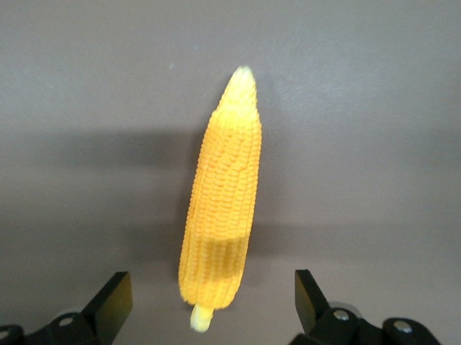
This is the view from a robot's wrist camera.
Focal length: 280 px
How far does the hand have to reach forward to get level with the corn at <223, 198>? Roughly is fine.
1in
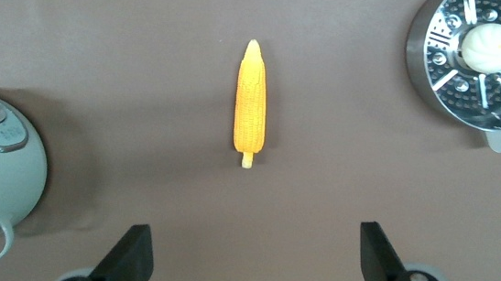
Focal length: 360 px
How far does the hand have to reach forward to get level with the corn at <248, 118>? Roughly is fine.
16in
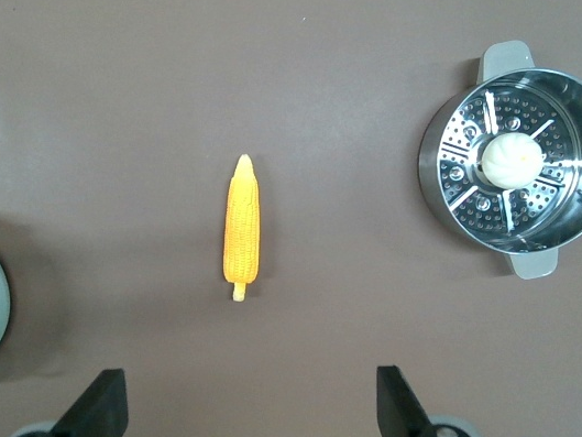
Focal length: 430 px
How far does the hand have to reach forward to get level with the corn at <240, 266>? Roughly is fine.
17in
